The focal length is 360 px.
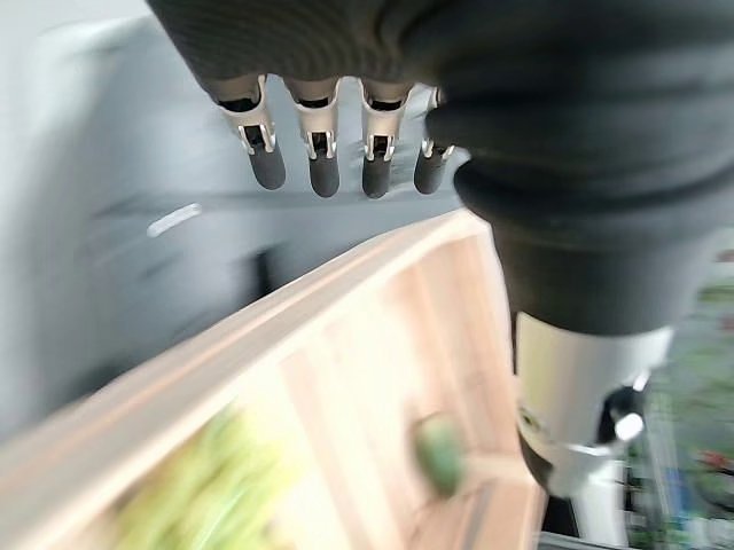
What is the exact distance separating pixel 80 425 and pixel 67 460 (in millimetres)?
22

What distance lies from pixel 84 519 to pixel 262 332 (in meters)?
0.087

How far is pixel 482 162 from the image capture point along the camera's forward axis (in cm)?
6.8

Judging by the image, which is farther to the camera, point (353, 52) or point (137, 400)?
point (137, 400)

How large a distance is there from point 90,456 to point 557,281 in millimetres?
159

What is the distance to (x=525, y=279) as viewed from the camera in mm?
83

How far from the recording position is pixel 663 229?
6.1 centimetres

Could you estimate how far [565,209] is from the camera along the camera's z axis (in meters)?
0.063

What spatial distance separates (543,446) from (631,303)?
0.069 meters

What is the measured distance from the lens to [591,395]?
0.099 metres

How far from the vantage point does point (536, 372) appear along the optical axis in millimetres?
105

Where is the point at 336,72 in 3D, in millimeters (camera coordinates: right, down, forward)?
(-7, -43, 70)

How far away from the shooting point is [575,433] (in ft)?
0.369

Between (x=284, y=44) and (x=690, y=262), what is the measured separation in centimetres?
8.6

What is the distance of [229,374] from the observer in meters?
0.135

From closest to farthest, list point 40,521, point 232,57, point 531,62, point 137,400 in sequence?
point 531,62
point 232,57
point 40,521
point 137,400

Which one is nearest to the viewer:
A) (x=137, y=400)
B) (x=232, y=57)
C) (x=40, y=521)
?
(x=232, y=57)

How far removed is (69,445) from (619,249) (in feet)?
0.614

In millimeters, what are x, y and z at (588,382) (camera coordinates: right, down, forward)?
(57, 23, 96)

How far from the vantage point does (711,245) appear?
2.66 inches

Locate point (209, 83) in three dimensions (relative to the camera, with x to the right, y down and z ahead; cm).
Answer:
(-3.8, -4.9, 8.3)

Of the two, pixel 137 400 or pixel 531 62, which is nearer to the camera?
pixel 531 62

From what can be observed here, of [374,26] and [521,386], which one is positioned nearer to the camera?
[374,26]
